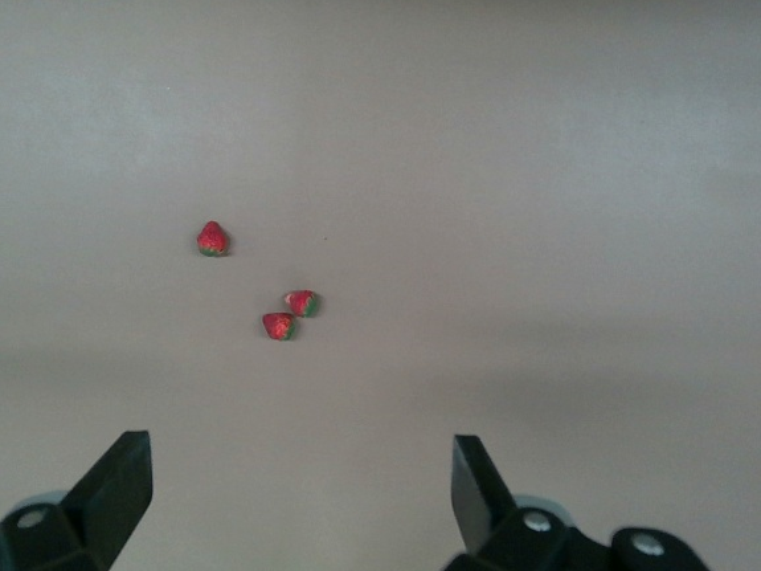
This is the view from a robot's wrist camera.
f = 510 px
[request] Is the separation between the strawberry seen at column 212, row 243 and the tool tip below 20 inches? Return a boolean.
[reply] true
